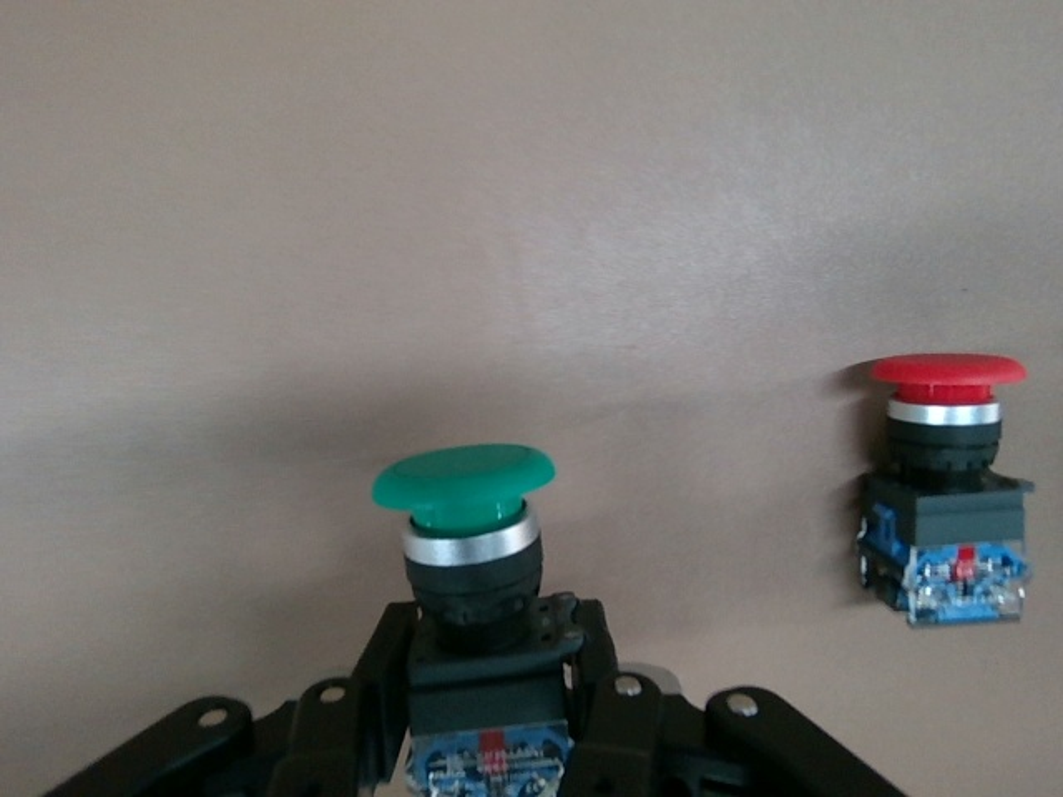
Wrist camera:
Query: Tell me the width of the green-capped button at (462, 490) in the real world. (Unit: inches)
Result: about 1.4 inches
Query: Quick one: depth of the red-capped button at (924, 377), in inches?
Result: about 7.1 inches
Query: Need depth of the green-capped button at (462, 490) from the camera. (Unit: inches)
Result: about 5.0 inches
